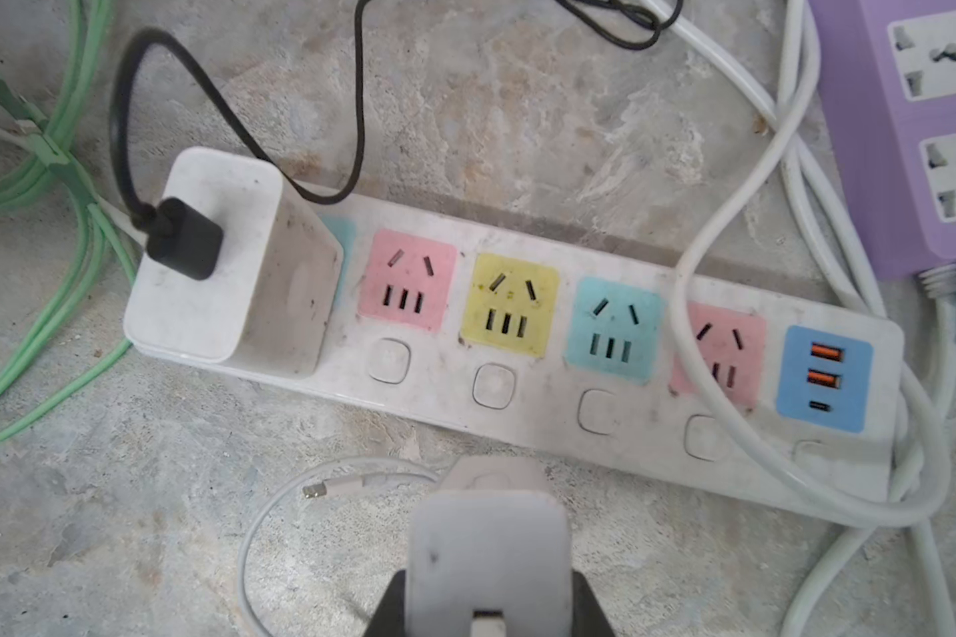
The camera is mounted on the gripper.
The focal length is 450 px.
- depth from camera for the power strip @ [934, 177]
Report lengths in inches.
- 7.2 inches.
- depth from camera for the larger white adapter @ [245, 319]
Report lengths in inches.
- 4.7 inches.
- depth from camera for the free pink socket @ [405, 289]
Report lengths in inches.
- 7.1 inches.
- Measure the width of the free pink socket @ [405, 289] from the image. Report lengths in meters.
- 0.034 meters.
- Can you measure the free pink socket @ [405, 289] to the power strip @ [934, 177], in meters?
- 0.220 meters.
